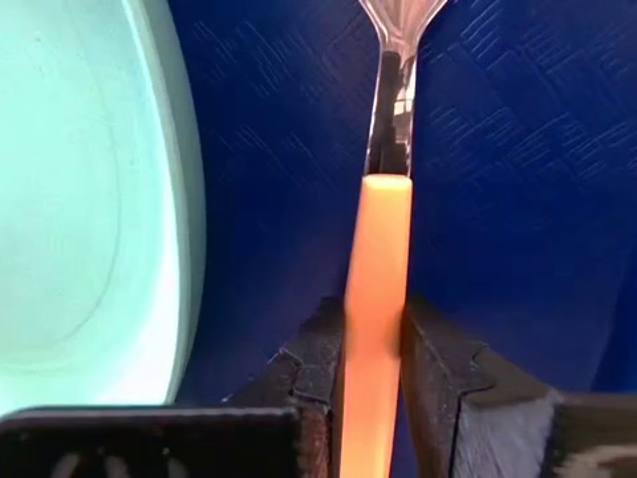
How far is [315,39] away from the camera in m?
0.091

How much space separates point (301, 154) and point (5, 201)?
9.9 cm

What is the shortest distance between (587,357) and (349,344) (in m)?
0.059

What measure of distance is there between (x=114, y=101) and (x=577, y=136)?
0.105 m

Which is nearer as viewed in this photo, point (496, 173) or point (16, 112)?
point (496, 173)

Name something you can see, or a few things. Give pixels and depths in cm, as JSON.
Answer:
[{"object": "fork", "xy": [376, 252], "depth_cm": 9.3}]

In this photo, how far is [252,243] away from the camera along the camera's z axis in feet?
0.387

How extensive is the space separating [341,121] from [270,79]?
2.0cm

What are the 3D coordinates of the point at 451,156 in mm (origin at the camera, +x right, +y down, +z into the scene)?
(29, -18, 95)

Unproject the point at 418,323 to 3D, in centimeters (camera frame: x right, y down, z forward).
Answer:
(2.0, 1.7, 8.7)

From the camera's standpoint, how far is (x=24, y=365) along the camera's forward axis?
16.2 cm

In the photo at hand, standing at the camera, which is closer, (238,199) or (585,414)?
(585,414)

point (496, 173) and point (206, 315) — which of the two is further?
point (206, 315)

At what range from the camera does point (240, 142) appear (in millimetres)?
107

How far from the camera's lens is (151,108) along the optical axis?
0.325 ft

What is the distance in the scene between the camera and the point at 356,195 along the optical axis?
10.2 centimetres

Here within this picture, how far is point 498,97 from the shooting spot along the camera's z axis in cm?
8.7

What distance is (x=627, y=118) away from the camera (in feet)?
0.270
